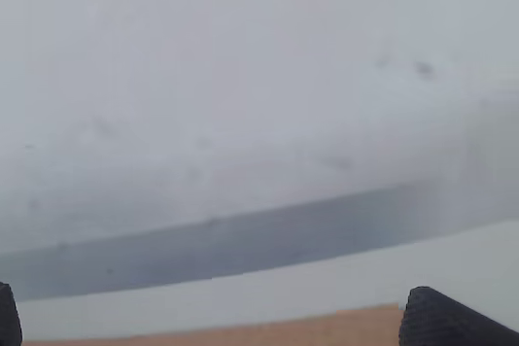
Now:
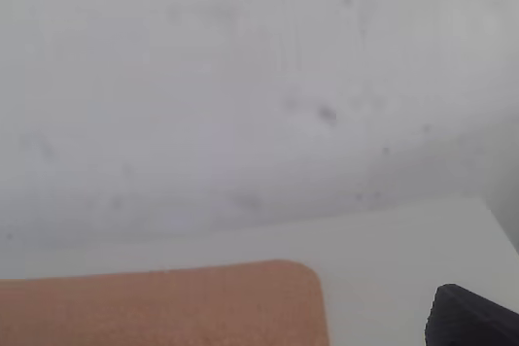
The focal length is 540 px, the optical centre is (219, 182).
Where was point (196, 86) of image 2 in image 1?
[273, 57]
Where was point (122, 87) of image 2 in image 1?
[188, 66]
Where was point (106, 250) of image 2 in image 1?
[200, 293]
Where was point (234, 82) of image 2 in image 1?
[316, 49]
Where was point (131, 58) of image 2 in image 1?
[194, 34]
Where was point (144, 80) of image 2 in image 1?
[212, 56]
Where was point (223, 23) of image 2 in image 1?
out of view
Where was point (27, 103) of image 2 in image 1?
[80, 93]
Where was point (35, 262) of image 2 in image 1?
[121, 312]
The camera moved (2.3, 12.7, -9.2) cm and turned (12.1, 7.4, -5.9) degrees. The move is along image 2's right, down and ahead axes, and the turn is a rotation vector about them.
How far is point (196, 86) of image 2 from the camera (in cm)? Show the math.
Match in image 1: (273, 57)
Lens distortion: small
Without the rotation = (273, 57) rotated by (-12.1, -7.4, 5.9) degrees = (209, 176)
Disparity in y = 176 - 86 = 90 px
Pixels from centre = 176 - 182 = -6 px
Depth = (focal length * move down - pixels from centre * move ahead) / disparity = (540 * 12.7 - (-6) * (-9.2)) / 90 = (6858 - 55.2) / 90 = 6802.8 / 90 = 75.6 cm
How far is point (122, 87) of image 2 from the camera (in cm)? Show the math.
Match in image 1: (188, 66)
Lens distortion: small
Without the rotation = (188, 66) rotated by (-12.1, -7.4, 5.9) degrees = (125, 175)
Disparity in y = 175 - 87 = 88 px
Pixels from centre = 175 - 182 = -7 px
Depth = (focal length * move down - pixels from centre * move ahead) / disparity = (540 * 12.7 - (-7) * (-9.2)) / 88 = (6858 - 64.4) / 88 = 6793.6 / 88 = 77.2 cm
